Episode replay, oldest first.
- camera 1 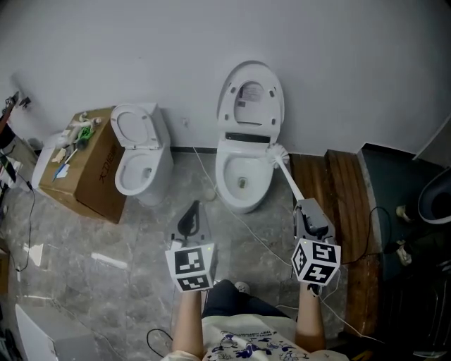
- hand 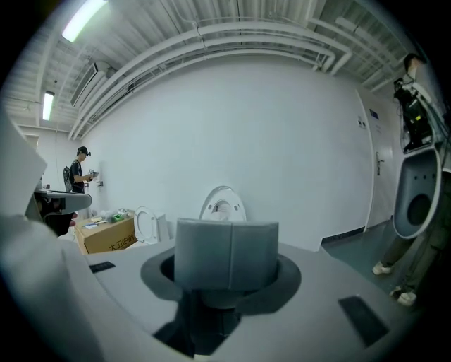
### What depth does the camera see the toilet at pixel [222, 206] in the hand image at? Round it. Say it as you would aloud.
ninety-five centimetres

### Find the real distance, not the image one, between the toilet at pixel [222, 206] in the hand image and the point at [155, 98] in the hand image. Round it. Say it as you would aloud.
one hundred sixty-six centimetres

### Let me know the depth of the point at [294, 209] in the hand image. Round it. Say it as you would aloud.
ninety-one centimetres

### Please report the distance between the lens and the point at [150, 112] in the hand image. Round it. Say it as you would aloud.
one hundred eleven centimetres

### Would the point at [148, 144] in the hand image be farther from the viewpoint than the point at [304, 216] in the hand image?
yes

